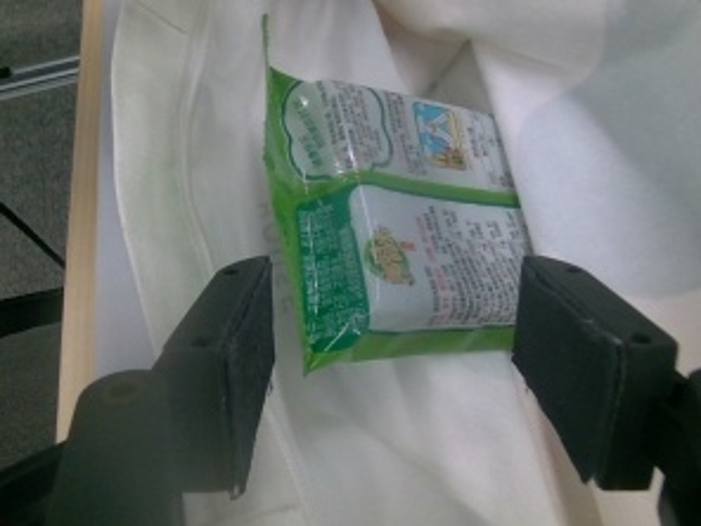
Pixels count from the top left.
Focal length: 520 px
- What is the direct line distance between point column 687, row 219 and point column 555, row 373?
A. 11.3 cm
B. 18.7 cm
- A
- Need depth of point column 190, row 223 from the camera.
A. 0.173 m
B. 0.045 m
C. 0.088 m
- A
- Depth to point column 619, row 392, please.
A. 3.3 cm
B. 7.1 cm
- B
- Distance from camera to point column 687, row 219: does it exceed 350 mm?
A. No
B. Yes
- A
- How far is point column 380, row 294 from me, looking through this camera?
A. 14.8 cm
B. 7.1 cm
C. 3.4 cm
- A
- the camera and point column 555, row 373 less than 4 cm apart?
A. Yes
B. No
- B
